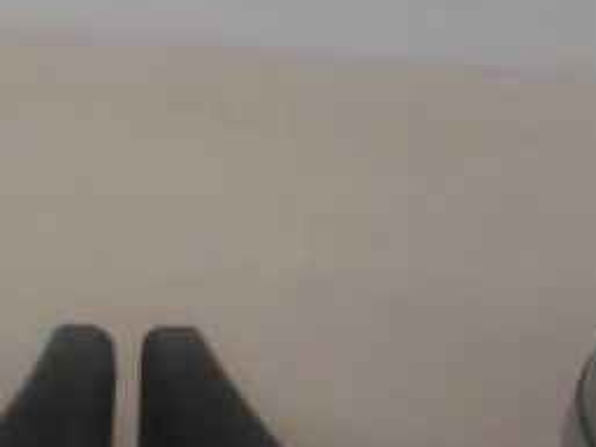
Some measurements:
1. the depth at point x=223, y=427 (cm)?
About 9.7 centimeters.
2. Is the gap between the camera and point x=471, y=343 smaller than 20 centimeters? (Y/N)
N.
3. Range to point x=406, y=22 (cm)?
About 71.6 centimeters.
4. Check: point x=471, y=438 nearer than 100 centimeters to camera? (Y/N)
Y.
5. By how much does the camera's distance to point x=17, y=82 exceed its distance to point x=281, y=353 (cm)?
About 16.3 centimeters.
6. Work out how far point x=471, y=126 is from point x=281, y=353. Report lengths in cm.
About 25.8 centimeters.
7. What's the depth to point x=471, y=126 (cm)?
About 66.6 centimeters.
